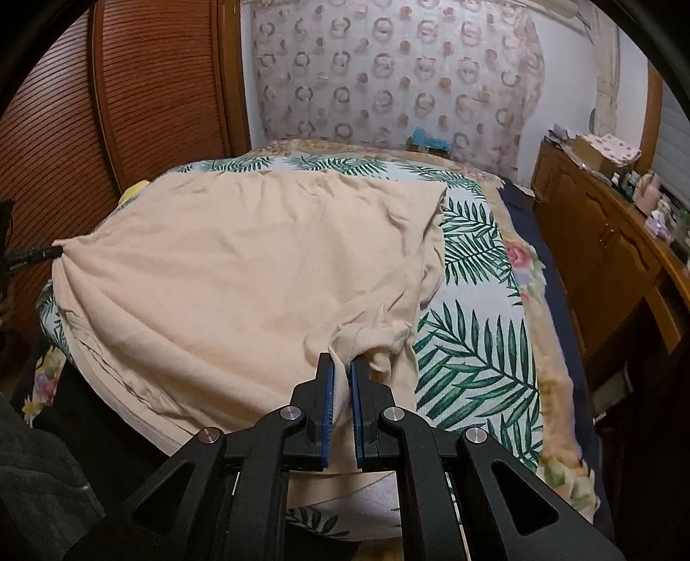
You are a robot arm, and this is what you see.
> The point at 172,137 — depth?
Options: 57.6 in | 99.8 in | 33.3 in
33.3 in
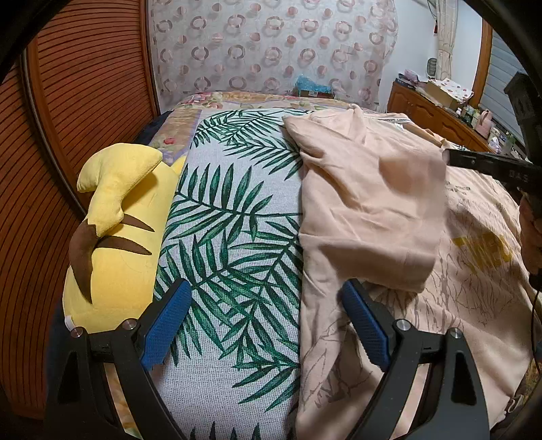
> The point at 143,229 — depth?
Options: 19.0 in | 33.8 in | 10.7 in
10.7 in
